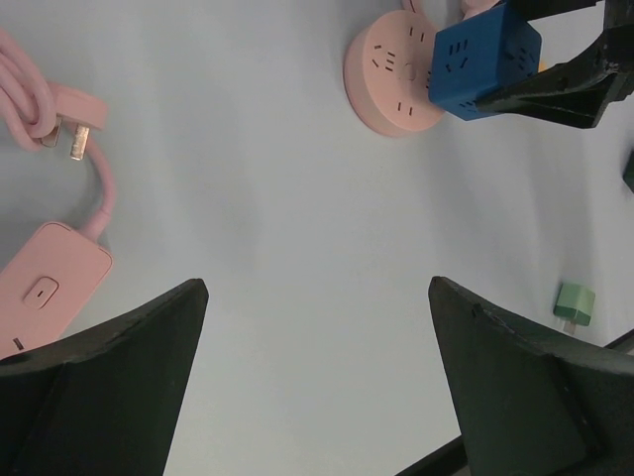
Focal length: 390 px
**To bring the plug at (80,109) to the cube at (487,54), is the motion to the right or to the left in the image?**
Right

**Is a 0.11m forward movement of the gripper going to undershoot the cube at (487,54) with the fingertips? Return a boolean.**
True

